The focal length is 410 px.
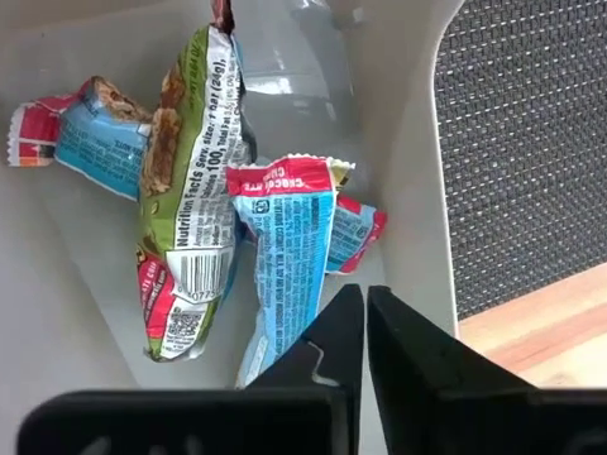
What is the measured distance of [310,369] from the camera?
0.062 m

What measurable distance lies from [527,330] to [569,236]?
6.3 cm

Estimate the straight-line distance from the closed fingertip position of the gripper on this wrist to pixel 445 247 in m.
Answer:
0.044

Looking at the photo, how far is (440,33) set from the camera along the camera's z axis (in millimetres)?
105

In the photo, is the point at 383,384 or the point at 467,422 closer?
the point at 467,422

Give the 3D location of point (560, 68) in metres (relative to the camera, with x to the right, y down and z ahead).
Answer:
(0.124, -0.076, 0.189)

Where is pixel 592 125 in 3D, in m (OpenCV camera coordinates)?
(0.151, -0.053, 0.204)

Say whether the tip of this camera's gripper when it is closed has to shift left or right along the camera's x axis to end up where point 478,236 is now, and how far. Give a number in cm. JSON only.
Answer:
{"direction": "right", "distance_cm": 7.6}

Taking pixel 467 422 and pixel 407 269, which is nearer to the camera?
pixel 467 422

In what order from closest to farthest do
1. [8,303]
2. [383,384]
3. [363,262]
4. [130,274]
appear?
[383,384], [8,303], [130,274], [363,262]

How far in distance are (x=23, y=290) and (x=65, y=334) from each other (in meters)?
0.023

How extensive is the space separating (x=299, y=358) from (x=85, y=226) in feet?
0.386

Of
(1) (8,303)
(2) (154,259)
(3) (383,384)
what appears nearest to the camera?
(3) (383,384)

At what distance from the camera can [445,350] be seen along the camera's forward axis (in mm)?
67

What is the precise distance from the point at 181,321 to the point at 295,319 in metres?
0.040

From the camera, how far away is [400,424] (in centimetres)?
7.3

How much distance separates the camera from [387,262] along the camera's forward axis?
7.51 inches

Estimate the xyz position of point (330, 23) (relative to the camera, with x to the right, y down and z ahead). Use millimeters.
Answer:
(10, -78, 156)

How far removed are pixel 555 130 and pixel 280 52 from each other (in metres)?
0.145

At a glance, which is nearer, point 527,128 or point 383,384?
point 383,384

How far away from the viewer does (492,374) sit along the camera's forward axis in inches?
2.33

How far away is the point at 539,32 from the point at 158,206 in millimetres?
181

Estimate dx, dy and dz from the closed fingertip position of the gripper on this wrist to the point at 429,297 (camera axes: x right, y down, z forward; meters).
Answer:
(0.033, 0.008, 0.050)

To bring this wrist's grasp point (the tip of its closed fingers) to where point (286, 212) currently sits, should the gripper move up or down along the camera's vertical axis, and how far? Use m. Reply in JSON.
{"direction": "up", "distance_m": 0.024}

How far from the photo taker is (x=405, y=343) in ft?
0.232

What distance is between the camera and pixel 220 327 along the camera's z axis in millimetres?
181

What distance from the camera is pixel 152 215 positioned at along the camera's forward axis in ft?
0.423
